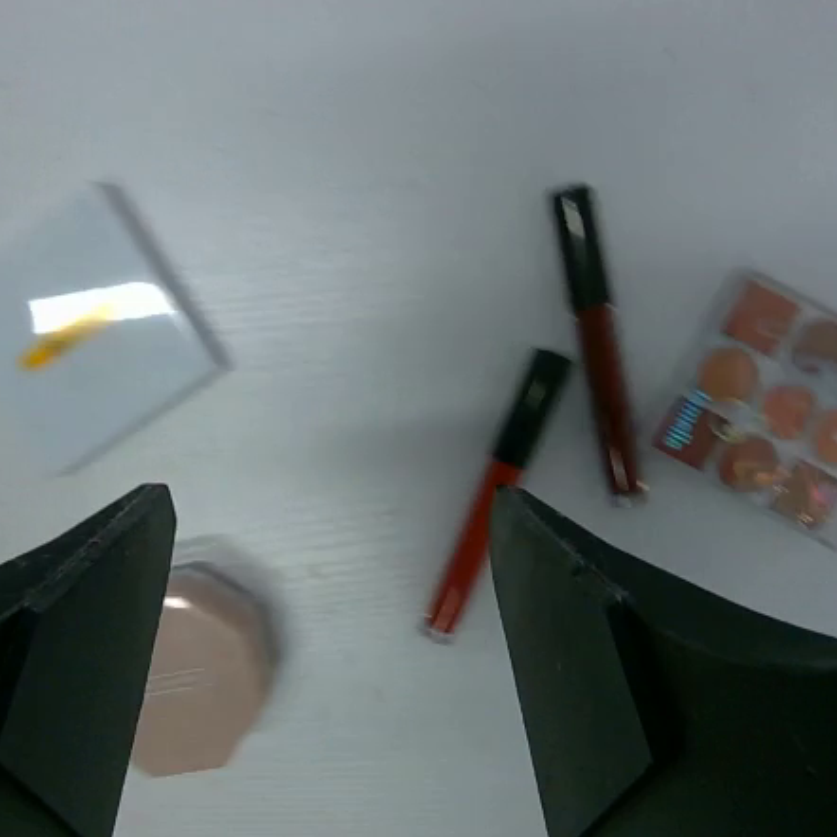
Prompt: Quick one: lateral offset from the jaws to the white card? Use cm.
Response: left by 8.2

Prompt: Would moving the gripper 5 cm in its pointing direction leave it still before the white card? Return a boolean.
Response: True

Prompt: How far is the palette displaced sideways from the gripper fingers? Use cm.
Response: right by 14.7

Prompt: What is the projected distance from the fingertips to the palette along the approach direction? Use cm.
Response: 7.0

